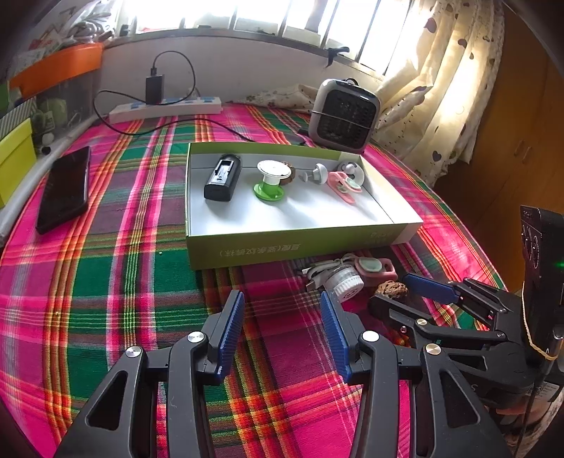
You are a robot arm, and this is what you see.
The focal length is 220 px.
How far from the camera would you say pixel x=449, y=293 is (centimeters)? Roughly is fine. The range from the camera to pixel x=449, y=293 is 14 centimeters.
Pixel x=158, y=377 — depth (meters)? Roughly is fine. The depth of pixel x=158, y=377 is 0.06 meters.
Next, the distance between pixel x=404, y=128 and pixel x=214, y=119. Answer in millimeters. Pixel x=214, y=119 lies at a distance from pixel x=404, y=128 of about 727 millimeters.
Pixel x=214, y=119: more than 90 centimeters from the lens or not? No
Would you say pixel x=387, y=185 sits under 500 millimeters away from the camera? Yes
